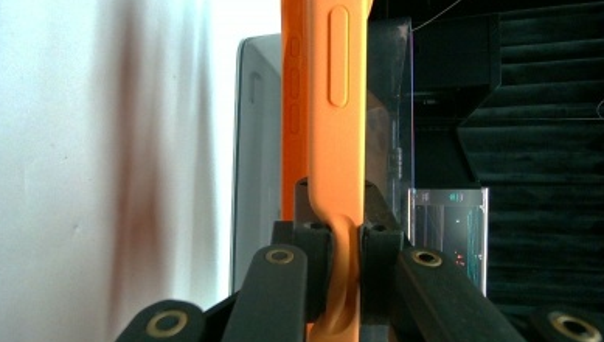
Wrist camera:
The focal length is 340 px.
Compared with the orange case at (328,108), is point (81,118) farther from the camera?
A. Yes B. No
A.
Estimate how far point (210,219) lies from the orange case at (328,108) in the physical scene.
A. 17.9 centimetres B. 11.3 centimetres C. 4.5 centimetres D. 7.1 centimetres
B.
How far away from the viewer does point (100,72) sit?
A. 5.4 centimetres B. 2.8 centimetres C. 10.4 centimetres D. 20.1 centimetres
C.
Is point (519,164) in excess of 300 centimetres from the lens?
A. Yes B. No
B.
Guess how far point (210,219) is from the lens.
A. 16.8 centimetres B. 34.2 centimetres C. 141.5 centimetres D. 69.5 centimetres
A.
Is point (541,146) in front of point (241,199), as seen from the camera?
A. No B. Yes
A.
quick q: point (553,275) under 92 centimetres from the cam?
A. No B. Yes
A.
